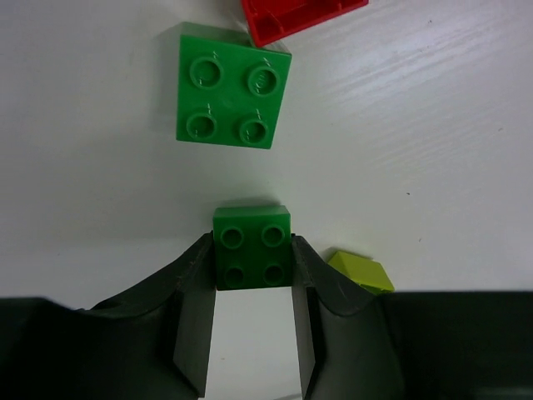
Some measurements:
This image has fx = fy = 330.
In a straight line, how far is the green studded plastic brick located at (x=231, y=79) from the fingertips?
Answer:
about 7.6 centimetres
